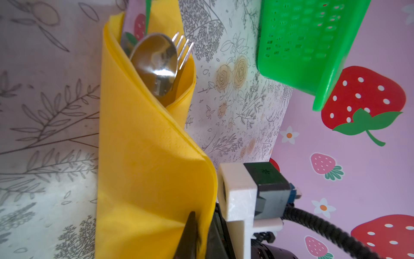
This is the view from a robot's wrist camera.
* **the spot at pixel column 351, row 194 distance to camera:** 45.4 centimetres
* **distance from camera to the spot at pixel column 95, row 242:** 11.8 centimetres
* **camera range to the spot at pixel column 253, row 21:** 18.6 centimetres
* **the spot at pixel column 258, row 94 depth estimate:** 27.6 centimetres
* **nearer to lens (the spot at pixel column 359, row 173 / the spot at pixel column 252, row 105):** the spot at pixel column 252, row 105
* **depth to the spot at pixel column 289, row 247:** 59.2 centimetres
